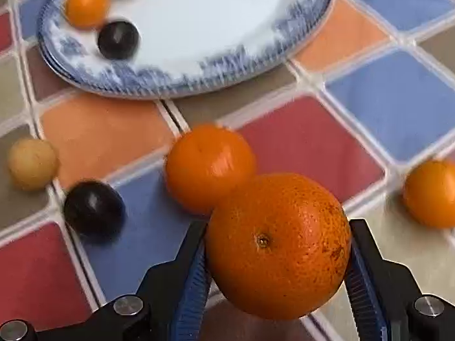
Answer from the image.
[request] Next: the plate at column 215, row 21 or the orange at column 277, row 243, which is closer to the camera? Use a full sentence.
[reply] Between the orange at column 277, row 243 and the plate at column 215, row 21, the nearer to the camera turns out to be the orange.
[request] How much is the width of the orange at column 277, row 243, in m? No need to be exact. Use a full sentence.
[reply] To grasp the orange at column 277, row 243, the gripper must open about 0.04 m.
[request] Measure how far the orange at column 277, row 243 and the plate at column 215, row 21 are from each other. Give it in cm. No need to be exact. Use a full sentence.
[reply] The distance separating the orange at column 277, row 243 and the plate at column 215, row 21 is roughly 19 cm.
